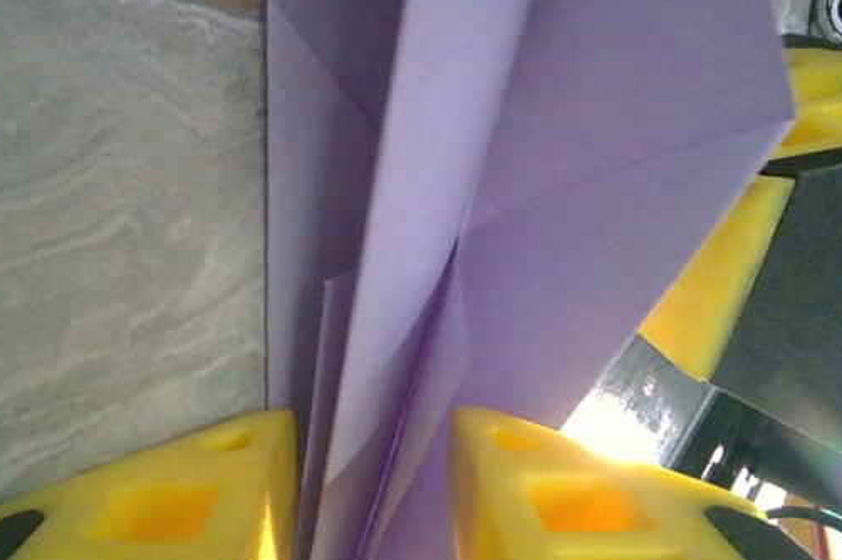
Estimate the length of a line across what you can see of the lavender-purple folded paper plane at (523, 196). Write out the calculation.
Physical size ≈ 5.8 cm
Opposite edges: (265, 196), (738, 196)
Apparent size = 738 - 265 = 473 px
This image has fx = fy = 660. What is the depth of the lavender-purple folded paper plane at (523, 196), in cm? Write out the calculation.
Depth = focal length × physical size / apparent size = 660 × 5.8 / 473 = 8.1 cm
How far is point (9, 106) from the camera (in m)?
0.062
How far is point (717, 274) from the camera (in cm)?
9.6
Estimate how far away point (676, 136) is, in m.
0.079
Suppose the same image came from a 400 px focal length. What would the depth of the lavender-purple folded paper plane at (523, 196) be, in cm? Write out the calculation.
Depth = focal length × physical size / apparent size = 400 × 5.8 / 473 = 4.9 cm
